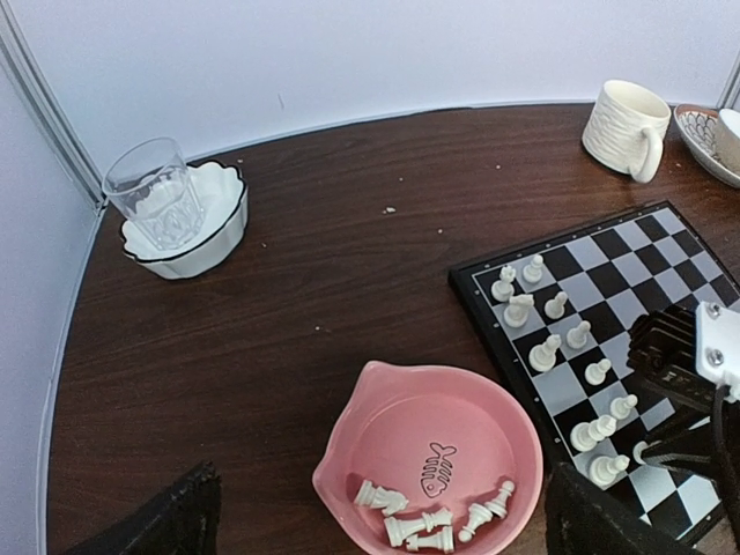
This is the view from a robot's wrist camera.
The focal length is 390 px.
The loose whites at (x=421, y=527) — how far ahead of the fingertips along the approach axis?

about 61 millimeters

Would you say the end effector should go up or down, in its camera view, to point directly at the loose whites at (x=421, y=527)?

down

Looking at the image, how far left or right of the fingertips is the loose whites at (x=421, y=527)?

right by 22 millimeters

